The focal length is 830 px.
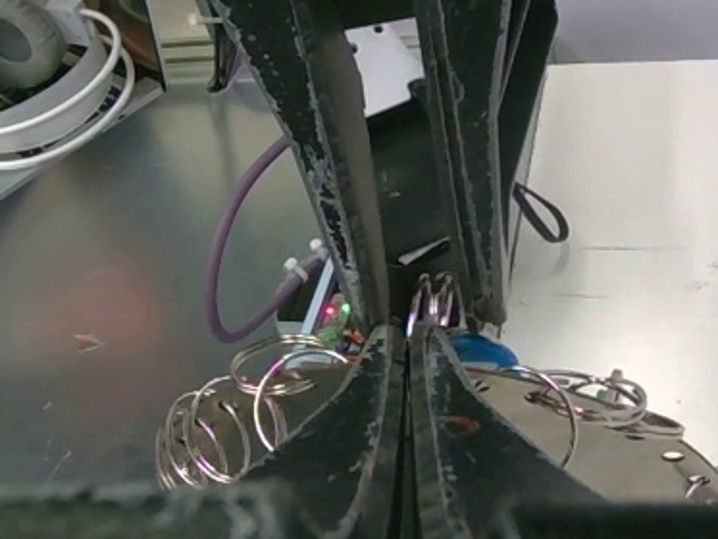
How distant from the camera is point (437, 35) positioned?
5.47 inches

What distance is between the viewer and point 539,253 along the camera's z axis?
1.742ft

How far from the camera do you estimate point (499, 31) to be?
0.136 m

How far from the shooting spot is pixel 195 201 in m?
0.657

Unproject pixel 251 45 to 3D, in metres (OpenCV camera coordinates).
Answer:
(-0.018, -0.038, 0.141)

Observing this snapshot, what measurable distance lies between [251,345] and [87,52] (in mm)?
339

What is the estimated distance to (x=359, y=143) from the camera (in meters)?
0.156

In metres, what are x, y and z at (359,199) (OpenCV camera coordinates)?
(0.000, -0.013, 0.151)

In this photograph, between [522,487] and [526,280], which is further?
[526,280]

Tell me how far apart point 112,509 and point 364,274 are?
122mm

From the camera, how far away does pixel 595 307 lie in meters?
0.490

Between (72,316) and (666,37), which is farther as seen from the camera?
(666,37)

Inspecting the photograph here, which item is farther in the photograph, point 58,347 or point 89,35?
point 89,35

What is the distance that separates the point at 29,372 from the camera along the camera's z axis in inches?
22.42

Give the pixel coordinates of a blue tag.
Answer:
[482, 345]

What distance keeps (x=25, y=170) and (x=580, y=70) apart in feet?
1.522

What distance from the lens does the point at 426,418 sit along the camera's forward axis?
3.92 inches
